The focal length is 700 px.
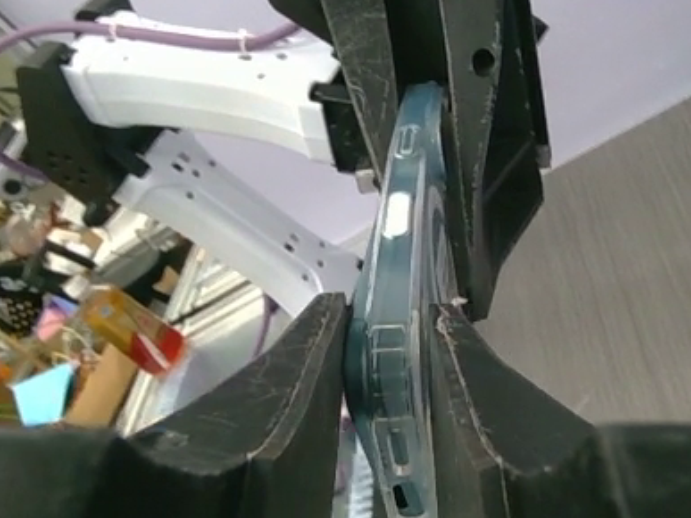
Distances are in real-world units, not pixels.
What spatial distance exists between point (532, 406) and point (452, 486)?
0.049 feet

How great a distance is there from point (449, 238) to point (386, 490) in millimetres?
91

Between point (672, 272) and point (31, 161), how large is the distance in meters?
0.503

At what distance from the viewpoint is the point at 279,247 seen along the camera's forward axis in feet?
1.815

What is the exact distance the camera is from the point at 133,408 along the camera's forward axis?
1053 millimetres

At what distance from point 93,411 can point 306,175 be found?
7.229 ft

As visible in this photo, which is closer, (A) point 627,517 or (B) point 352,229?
(A) point 627,517

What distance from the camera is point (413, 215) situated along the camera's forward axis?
0.535 ft

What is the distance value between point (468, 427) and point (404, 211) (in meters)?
0.090

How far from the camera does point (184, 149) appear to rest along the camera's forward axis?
533mm

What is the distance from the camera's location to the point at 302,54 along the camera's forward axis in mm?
398

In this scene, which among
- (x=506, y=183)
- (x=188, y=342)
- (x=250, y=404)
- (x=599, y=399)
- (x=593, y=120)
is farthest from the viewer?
(x=188, y=342)

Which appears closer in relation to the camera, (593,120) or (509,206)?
(509,206)

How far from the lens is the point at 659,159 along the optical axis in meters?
0.659

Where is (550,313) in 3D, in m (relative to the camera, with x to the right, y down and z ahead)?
(0.187, 0.049, 0.626)

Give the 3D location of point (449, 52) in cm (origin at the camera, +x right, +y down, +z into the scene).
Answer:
(3.4, -6.7, 22.2)

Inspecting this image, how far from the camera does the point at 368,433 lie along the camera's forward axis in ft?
0.433

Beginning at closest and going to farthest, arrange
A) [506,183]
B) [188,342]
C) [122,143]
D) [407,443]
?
1. [407,443]
2. [506,183]
3. [122,143]
4. [188,342]

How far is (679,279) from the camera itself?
55.4 cm

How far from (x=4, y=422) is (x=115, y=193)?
2.735 metres

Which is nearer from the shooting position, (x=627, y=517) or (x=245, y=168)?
(x=627, y=517)

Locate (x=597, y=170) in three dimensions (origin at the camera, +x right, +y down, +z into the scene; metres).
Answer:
(0.264, -0.093, 0.713)

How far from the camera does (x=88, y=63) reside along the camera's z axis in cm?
43.3
